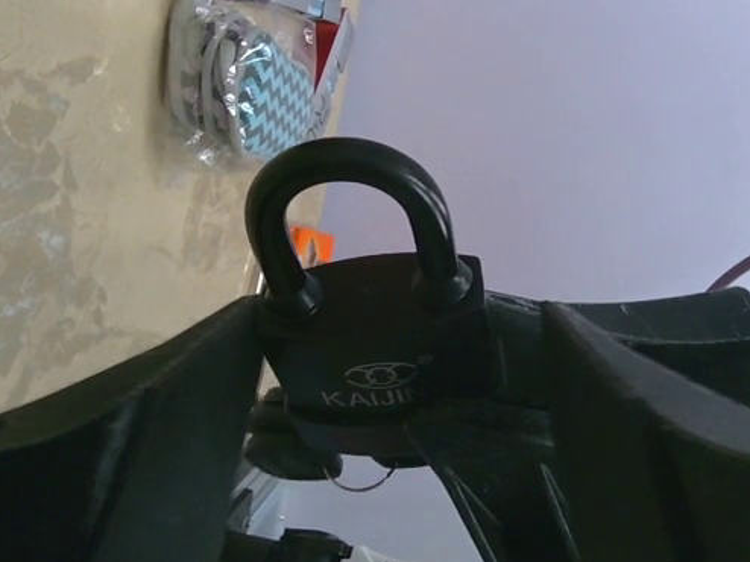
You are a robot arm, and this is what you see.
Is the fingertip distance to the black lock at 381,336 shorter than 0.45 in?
no
